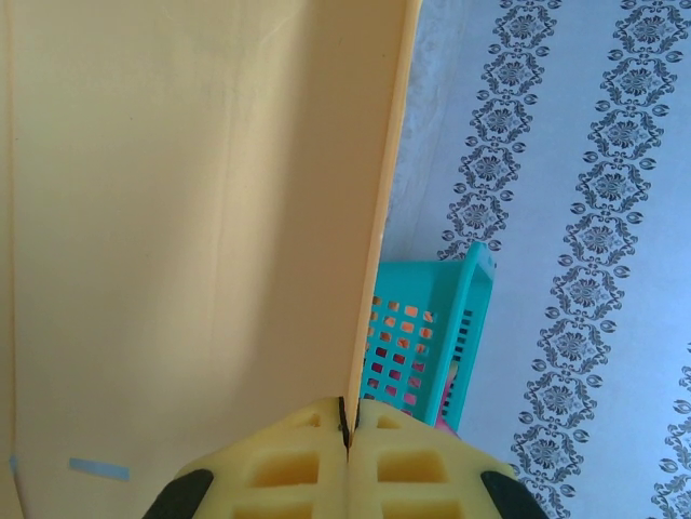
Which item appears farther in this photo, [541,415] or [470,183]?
[470,183]

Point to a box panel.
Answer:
(194,215)

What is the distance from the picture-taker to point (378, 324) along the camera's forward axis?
0.285 metres

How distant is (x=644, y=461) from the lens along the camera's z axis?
1.387 feet

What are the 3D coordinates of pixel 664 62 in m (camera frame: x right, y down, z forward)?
(0.344, -0.218, 0.454)

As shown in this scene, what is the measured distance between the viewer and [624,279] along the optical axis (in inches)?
17.56

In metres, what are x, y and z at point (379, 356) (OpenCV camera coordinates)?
(0.023, 0.061, 0.284)

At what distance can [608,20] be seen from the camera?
0.478 m

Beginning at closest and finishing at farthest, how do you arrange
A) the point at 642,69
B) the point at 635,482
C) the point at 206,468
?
the point at 206,468 < the point at 635,482 < the point at 642,69

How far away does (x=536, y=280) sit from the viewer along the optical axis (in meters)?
0.476

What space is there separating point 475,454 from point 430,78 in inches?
17.62

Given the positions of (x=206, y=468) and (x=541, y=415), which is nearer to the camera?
(x=206, y=468)

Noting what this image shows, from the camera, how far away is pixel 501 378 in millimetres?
479

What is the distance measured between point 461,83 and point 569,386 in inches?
14.86

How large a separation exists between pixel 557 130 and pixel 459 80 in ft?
0.442

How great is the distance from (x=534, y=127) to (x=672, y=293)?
23.0 centimetres

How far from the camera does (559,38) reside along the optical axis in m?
0.494

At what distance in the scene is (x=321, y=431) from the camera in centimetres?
7.6
